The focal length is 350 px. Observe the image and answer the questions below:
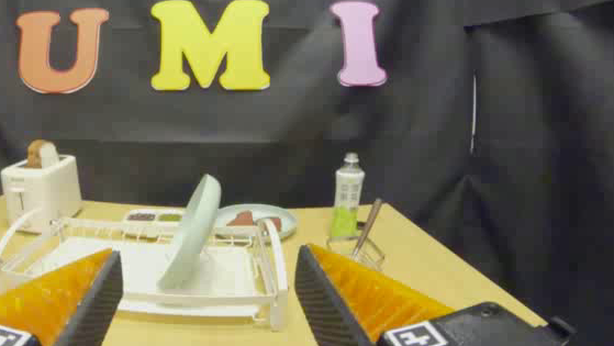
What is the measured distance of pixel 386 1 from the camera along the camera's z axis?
3.252ft

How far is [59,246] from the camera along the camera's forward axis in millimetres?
528

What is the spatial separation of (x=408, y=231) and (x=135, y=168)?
2.516 ft

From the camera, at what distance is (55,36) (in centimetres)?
76.6

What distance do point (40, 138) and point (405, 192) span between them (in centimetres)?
118.0

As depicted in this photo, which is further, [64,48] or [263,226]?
[64,48]

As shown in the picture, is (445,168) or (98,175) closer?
(98,175)

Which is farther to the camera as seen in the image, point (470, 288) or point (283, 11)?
point (283, 11)

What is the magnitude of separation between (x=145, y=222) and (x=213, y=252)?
0.17 m

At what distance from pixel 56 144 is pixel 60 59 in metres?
0.30

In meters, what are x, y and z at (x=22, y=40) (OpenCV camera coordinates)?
(-0.831, -0.434, 0.726)

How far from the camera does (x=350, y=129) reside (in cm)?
107.5

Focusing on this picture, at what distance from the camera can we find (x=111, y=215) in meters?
0.76

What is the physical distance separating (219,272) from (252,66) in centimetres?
67.4

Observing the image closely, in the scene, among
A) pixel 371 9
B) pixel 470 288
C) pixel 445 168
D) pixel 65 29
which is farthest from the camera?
pixel 445 168

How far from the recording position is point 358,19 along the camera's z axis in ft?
3.27

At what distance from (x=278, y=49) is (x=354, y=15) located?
27.9cm

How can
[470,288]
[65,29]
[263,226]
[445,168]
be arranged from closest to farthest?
[470,288], [263,226], [65,29], [445,168]

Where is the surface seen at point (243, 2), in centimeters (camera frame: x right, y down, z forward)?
(-16.4, -56.4, 90.7)

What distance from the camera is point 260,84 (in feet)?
3.21

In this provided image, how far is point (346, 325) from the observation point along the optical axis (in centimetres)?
9.8

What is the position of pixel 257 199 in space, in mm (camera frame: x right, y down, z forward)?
(-145, 91, 1058)

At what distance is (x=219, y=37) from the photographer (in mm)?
916
